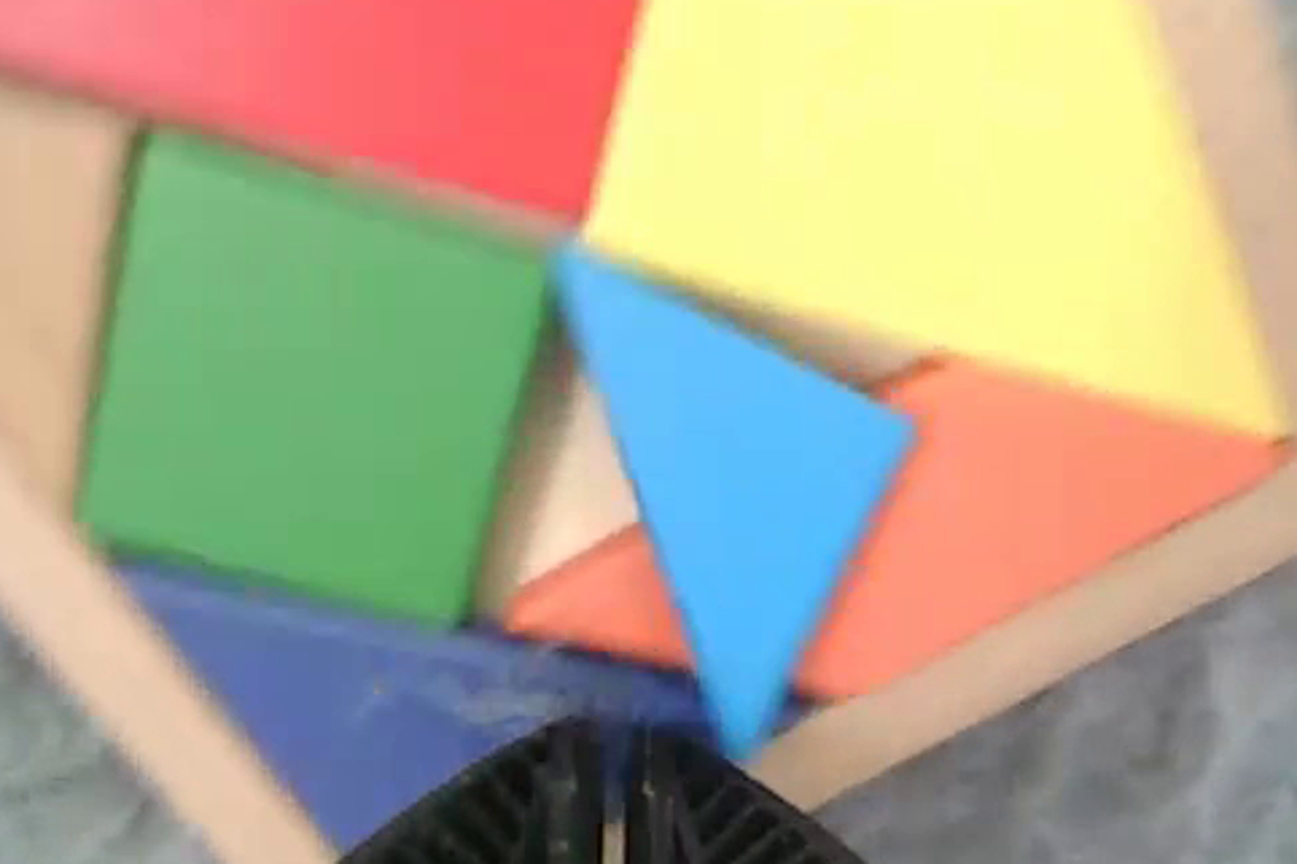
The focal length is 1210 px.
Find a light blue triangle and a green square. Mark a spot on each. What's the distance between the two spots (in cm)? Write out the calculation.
Light blue triangle: pixel (730, 472), depth ≈ 10.8 cm
Green square: pixel (302, 378), depth ≈ 10.5 cm
Difference across the image ≈ 3.8 cm
Depth difference = 10.8 - 10.5 = 0.3 cm
Straight-line distance = sqrt(difference across the image^2 + depth difference^2) = sqrt(3.8^2 + 0.3^2) = 3.8 cm
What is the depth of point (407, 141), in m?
0.099
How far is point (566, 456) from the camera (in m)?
0.119
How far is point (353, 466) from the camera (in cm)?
10.9
